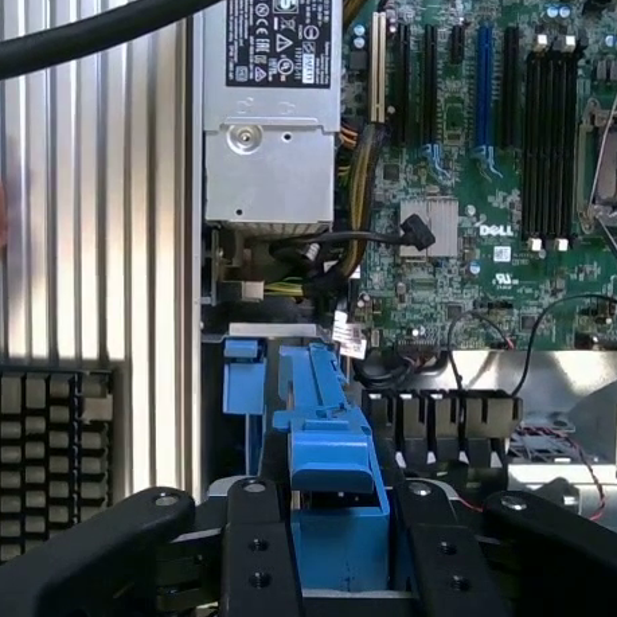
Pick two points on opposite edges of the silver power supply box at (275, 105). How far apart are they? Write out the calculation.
Actual size ≈ 6.5 cm
Edge pixels: (203, 105), (339, 105)
Size in pixels = 339 − 203 = 136 px
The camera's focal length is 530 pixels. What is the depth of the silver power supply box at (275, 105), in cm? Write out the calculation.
Depth = focal length × actual size / size in pixels = 530 × 6.5 / 136 = 25.3 cm
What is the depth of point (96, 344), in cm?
43.0
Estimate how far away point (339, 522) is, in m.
0.11
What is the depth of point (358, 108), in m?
0.40
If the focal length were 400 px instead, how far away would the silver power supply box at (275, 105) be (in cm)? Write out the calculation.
Depth = focal length × actual size / size in pixels = 400 × 6.5 / 136 = 19.1 cm
